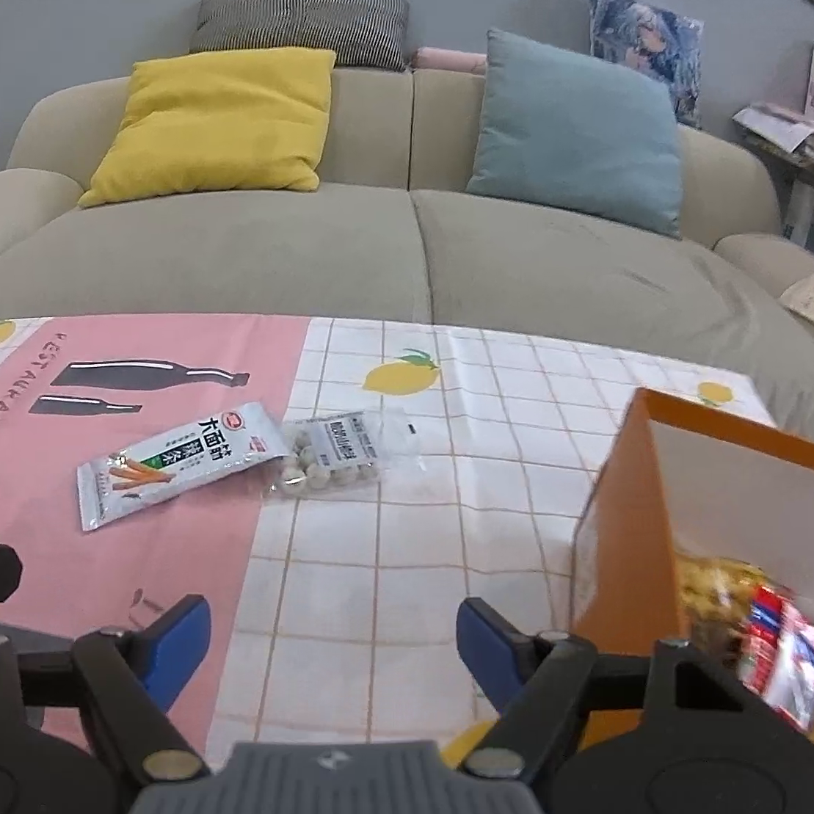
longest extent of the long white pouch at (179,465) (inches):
5.5
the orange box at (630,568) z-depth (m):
0.193
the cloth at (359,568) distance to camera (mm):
298
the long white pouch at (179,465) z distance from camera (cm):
33.5
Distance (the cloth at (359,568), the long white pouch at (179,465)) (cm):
13.0
